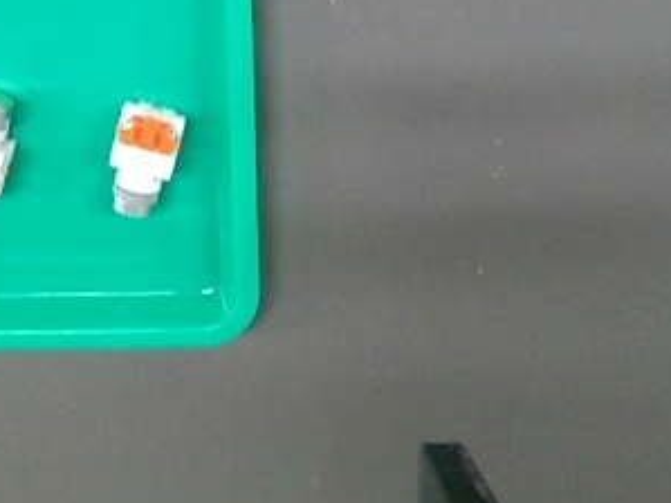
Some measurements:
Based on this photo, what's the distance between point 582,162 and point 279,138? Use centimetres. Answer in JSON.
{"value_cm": 18.5}
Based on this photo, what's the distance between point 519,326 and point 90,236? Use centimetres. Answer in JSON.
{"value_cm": 28.4}
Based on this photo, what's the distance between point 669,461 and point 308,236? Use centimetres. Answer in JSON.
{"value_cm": 30.3}
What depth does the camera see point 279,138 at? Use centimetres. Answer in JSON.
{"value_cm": 52.5}
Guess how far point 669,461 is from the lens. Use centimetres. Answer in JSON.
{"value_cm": 64.5}
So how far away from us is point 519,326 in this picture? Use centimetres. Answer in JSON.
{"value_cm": 59.1}
